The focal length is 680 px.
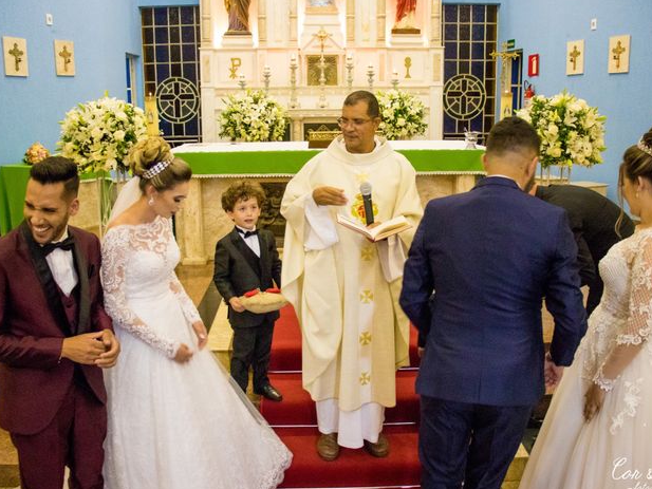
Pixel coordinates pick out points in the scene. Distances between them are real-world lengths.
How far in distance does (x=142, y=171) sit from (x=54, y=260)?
0.54 m

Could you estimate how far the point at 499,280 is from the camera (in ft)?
8.11

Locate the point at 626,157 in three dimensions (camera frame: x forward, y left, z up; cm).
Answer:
(272, -119, 34)

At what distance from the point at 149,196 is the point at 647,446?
2.27 meters

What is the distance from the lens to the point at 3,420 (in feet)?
8.56

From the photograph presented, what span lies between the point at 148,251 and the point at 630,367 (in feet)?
6.74

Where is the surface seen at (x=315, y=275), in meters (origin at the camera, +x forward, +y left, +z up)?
(3.58, 0.06, -0.16)

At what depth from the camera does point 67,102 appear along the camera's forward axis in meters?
10.1

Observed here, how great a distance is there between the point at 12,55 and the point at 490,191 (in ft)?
25.5

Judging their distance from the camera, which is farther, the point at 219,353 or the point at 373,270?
the point at 219,353

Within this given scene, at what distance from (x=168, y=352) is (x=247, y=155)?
4331mm

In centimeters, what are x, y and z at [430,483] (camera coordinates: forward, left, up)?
(280, -43, -98)

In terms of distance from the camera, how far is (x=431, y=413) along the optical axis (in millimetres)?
2724

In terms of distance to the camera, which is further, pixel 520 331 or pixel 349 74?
pixel 349 74

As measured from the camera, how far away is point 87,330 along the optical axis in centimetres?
268

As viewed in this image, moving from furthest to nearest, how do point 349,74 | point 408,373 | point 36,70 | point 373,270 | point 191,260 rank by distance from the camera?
point 349,74 > point 36,70 > point 191,260 > point 408,373 > point 373,270

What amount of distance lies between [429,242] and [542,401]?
2.61m

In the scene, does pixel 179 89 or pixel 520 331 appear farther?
pixel 179 89

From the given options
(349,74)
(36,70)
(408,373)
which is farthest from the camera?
(349,74)

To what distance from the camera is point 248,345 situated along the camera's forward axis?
153 inches

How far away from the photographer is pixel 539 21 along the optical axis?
39.0 feet

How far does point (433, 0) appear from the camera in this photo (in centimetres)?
1235

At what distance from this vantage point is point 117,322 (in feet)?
9.47
